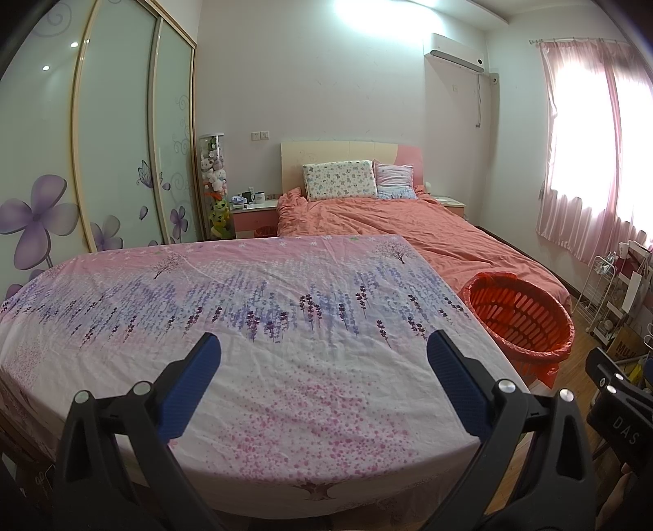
range to the pink-and-lavender floral cloth at column 261, row 311: 38 centimetres.
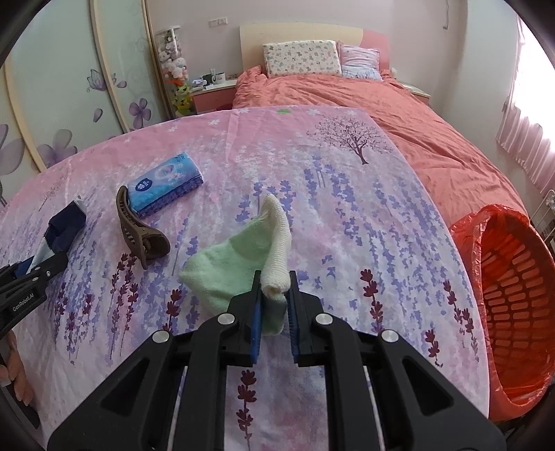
range to the spot at pixel column 318, row 247: 14 centimetres.
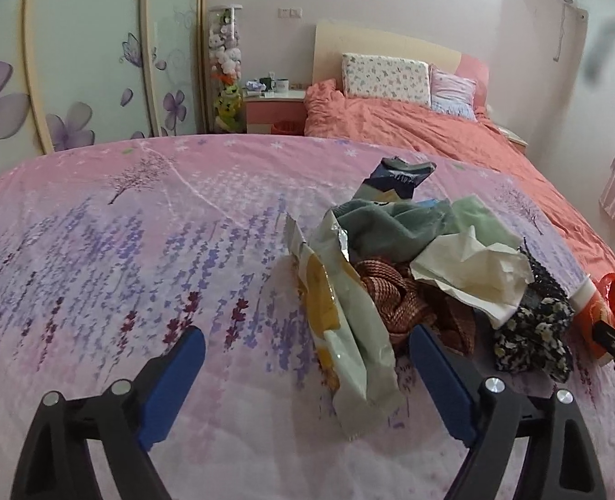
range to the pink flowered table at column 83, row 250: 22 centimetres.
